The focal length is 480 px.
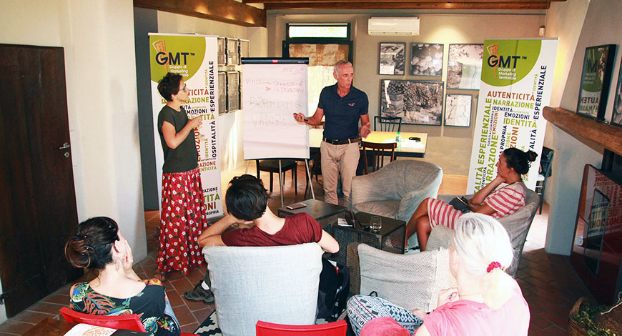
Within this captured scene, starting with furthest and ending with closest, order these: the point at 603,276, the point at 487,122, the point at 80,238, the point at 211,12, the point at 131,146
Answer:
the point at 211,12, the point at 487,122, the point at 131,146, the point at 603,276, the point at 80,238

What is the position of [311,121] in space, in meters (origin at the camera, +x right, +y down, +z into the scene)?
(0.00, -0.53, 5.41)

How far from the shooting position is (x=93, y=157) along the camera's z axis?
4.23m

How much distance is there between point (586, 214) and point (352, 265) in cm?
233

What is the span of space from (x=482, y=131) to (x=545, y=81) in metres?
0.84

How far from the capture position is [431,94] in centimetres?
866

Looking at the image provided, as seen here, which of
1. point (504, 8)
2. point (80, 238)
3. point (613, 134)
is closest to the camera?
point (80, 238)

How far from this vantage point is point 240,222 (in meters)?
3.08

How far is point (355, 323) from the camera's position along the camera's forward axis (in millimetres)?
2328

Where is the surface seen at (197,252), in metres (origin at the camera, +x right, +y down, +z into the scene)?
(-1.06, 0.78, 4.45)

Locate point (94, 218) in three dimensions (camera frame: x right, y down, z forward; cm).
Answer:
(-104, 24, 230)

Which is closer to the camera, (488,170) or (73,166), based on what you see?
(73,166)

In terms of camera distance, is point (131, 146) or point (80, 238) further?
point (131, 146)

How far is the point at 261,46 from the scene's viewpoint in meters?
9.12

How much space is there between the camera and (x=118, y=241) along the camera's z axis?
234 centimetres

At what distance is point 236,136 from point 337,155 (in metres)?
3.78

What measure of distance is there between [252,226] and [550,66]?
3794 mm

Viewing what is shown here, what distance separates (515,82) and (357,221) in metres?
2.57

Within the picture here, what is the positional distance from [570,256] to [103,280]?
432 cm

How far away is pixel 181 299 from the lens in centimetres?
392

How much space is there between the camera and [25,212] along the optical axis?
12.0ft

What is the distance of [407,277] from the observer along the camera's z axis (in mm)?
2635

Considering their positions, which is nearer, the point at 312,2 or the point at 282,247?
the point at 282,247
